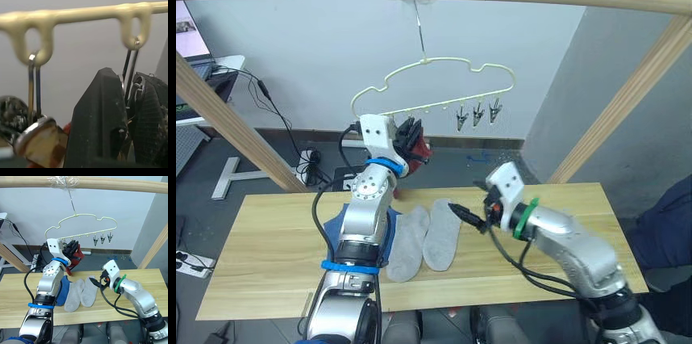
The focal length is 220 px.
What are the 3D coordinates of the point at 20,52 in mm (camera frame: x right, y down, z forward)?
(-29, -14, 101)

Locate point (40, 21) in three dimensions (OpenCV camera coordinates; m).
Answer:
(-0.019, -0.027, 0.094)

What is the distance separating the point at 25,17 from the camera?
0.091 meters

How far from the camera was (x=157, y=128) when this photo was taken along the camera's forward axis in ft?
0.221

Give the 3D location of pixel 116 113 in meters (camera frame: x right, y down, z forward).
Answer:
(0.010, 0.009, 0.066)

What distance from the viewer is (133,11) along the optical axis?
3.77 inches

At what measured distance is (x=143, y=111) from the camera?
0.079m

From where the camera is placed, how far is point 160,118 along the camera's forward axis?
2.62 inches

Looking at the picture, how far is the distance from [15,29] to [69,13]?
0.079ft

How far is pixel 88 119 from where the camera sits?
2.62 inches

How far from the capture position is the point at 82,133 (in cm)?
6.4

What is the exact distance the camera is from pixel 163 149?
0.064 metres

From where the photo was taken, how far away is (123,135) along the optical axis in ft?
0.203

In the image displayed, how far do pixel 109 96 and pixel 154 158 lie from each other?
0.93 inches

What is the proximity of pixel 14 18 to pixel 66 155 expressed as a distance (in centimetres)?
5.9
